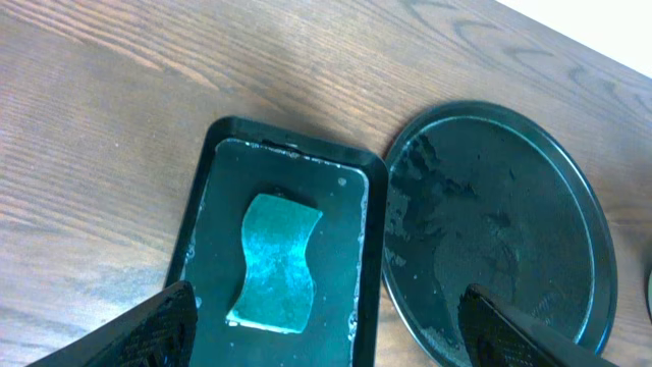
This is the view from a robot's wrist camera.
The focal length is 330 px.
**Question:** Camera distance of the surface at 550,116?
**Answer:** around 0.521 m

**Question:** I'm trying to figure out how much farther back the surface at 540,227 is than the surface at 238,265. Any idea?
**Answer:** around 0.132 m

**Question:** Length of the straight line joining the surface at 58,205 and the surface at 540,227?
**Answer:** around 0.547 m

